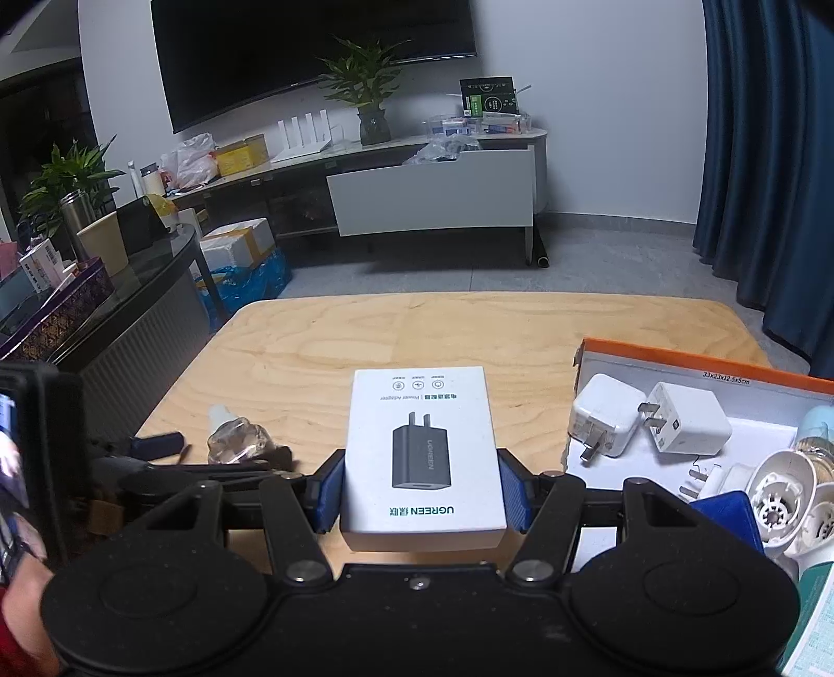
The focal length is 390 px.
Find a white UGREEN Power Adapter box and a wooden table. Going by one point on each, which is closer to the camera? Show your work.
White UGREEN Power Adapter box: pixel (421, 453), depth ≈ 13.0 cm
Wooden table: pixel (417, 333), depth ≈ 36.1 cm
Compare the depths: 13.0 < 36.1
Closer: white UGREEN Power Adapter box
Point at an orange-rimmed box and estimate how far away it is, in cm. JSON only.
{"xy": [699, 359], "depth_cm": 21.0}
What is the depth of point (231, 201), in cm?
129.3
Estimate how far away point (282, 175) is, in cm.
123.2
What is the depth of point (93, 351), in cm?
37.3
